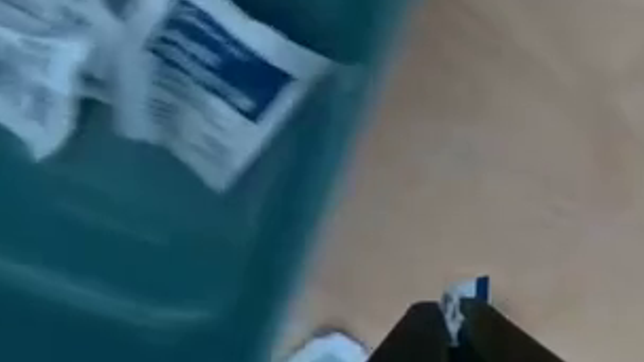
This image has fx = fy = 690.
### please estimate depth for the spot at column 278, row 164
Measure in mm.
About 192 mm from the camera.

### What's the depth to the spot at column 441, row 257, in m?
Roughly 0.202 m from the viewpoint.

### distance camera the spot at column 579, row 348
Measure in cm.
Somewhere near 21.1 cm.

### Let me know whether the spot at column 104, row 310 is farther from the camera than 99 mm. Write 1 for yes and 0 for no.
1

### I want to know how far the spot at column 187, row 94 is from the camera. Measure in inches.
Roughly 7.2 in from the viewpoint.

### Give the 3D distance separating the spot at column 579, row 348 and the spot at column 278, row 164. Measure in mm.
Roughly 112 mm.

